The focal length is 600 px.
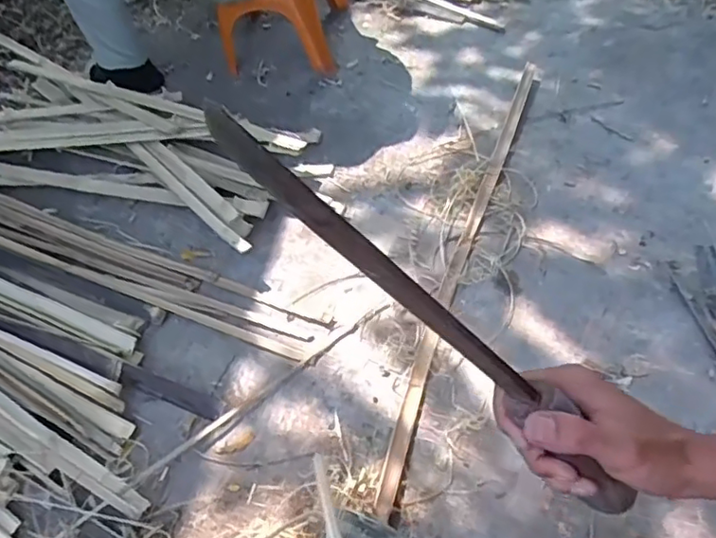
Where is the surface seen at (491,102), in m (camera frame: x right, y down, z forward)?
(0.317, -0.396, 1.424)

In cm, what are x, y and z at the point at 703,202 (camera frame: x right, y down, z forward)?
(70.7, -13.7, 122.4)

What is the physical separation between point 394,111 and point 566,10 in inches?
25.92

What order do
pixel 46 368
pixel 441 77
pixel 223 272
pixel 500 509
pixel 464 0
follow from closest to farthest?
pixel 500 509 < pixel 46 368 < pixel 223 272 < pixel 441 77 < pixel 464 0

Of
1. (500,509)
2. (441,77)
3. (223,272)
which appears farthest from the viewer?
(441,77)

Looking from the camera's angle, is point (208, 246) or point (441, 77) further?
point (441, 77)

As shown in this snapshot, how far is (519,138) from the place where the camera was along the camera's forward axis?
1.342 meters

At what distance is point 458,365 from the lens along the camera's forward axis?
0.997 meters

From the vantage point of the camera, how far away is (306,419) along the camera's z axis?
3.225ft

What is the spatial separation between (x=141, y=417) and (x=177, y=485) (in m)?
0.140

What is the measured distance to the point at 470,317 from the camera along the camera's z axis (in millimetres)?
1058

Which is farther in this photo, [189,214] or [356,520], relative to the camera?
[189,214]

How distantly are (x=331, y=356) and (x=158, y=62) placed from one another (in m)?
1.230

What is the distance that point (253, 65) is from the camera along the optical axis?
1678mm

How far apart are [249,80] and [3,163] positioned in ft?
2.142

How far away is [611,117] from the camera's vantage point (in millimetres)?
1394

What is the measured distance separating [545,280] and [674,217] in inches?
12.55

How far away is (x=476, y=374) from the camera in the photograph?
0.998 metres

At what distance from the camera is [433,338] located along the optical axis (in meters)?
1.013

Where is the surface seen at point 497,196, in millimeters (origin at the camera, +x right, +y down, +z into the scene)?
(287, -149, 1229)

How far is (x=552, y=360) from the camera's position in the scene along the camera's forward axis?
102.8 cm

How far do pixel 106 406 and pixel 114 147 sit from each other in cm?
68.3

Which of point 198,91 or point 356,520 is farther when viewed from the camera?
point 198,91
